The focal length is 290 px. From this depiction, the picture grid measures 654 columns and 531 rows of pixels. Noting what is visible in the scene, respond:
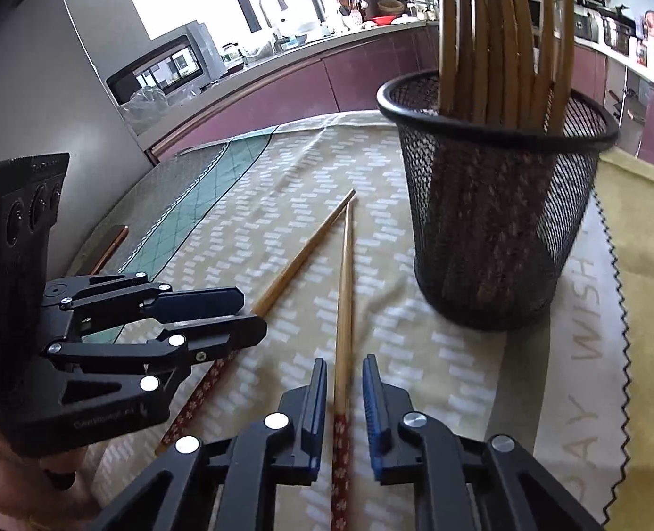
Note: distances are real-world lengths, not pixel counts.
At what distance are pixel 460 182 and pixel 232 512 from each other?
0.10 metres

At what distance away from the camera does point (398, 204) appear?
0.20m

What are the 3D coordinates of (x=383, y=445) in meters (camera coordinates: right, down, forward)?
(0.015, 0.049, 0.067)

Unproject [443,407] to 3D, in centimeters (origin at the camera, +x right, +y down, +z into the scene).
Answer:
(4.8, 5.8, 10.3)

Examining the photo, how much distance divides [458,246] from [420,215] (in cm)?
2.1

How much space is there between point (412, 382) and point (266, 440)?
2.88 inches

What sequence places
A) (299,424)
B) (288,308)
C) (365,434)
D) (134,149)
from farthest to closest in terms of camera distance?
(134,149), (288,308), (365,434), (299,424)

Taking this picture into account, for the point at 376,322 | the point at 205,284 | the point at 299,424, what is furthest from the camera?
the point at 205,284

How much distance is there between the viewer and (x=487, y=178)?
6.8 cm

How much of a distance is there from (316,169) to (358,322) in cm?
17.0

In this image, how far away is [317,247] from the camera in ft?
0.63

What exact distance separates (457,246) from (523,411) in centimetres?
7.5

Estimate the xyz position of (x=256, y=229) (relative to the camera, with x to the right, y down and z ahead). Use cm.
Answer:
(-5.7, -2.9, 22.8)

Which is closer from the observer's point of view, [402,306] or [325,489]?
[325,489]

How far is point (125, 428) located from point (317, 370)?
7.7 centimetres

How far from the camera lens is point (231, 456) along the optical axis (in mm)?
60

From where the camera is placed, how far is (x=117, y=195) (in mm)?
442

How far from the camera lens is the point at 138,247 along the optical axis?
29.8 centimetres

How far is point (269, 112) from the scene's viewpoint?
79.4 centimetres

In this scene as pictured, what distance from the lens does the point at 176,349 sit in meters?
0.10

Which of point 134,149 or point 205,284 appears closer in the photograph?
point 205,284

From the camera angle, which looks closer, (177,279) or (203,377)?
(203,377)

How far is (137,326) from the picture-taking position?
0.20 meters
